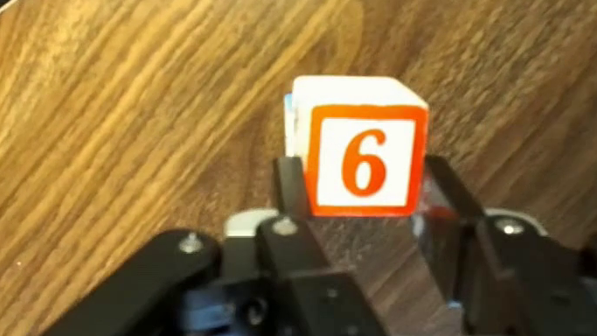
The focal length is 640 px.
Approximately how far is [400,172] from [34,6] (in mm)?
149

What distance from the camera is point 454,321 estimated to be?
0.912 ft

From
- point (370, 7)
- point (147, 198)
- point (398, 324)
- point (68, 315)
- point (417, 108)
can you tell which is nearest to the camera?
point (68, 315)

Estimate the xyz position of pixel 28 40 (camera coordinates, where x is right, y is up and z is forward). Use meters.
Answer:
(-0.101, 0.048, 0.230)

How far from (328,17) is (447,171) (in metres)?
0.094

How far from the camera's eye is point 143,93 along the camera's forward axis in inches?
9.38

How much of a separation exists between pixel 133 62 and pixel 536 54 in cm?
14.7

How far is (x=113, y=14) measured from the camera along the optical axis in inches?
8.96

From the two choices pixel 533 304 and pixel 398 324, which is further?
pixel 398 324

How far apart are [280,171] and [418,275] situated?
0.131m

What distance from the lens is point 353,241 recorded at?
26.3 cm

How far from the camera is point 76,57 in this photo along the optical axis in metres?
0.233

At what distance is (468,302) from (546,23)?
0.136 m

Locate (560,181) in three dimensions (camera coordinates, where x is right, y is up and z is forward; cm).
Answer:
(10.0, -0.5, 25.6)

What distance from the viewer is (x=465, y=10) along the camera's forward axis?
23.2 centimetres

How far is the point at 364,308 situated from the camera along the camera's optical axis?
0.320 feet

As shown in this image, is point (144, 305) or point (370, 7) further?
point (370, 7)

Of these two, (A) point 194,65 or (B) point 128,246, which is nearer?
(A) point 194,65

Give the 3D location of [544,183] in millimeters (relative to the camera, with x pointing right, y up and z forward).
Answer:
(94, -5, 257)

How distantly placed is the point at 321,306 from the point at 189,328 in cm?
3.2

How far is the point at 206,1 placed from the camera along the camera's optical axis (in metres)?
0.227

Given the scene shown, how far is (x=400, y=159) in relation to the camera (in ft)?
0.544

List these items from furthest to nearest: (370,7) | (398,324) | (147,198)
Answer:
(398,324), (147,198), (370,7)
